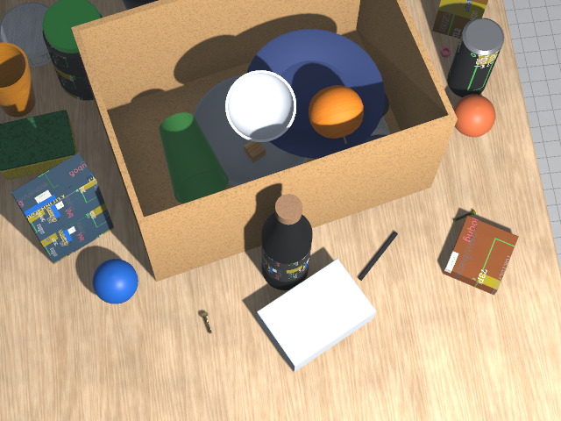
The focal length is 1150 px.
Prompt: How far is the block at (254, 151) from where the picture was taken?
Response: ~1.50 m

Prompt: the camera and the bowl at (260, 106) more than 0.6 m apart? Answer yes or no.
Response: Yes

Prompt: Range to pixel (47, 103)?
Response: ~1.55 m

Prompt: distance from camera to the cup at (10, 72)?
Response: ~1.52 m

Prompt: what depth is pixel (337, 190) at
Response: ~1.40 m

